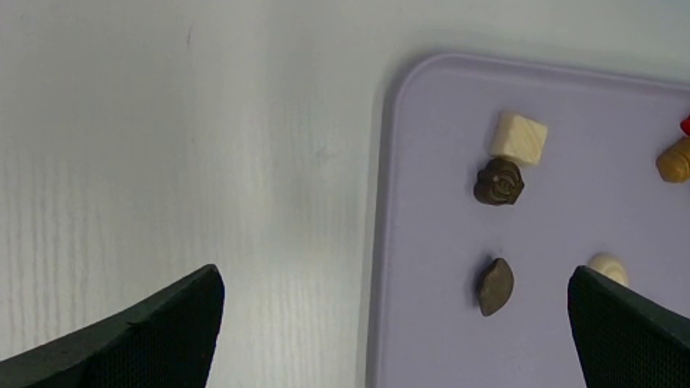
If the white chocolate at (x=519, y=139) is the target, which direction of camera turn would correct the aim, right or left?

Right.

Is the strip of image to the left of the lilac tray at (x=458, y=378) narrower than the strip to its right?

No.

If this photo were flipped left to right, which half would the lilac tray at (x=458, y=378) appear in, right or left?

Left.

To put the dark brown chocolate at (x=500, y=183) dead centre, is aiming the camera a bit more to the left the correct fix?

No.

